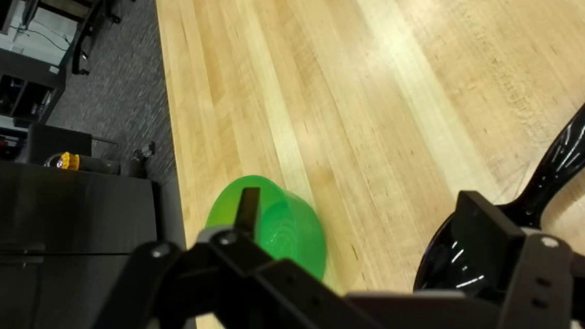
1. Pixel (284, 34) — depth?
Approximately 0.390 metres.
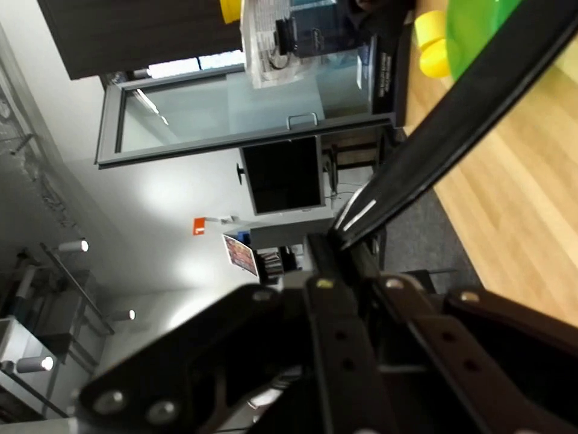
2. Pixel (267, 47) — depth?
Approximately 0.894 metres.
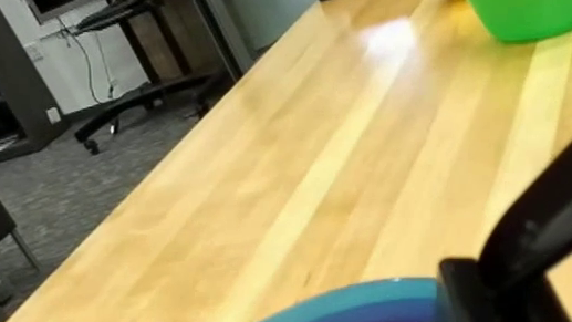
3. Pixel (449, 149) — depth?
Approximately 0.450 metres.
